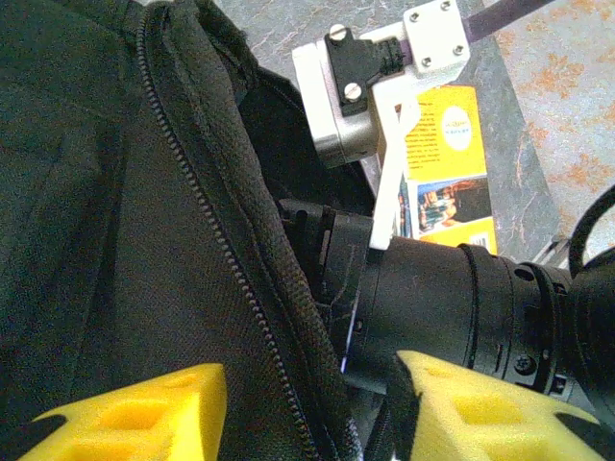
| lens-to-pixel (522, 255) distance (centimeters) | 50.0 |
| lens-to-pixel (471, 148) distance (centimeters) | 43.9 |
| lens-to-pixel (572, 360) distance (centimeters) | 10.3 |
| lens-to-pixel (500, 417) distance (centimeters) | 7.1 |
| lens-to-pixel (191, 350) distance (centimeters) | 12.1 |
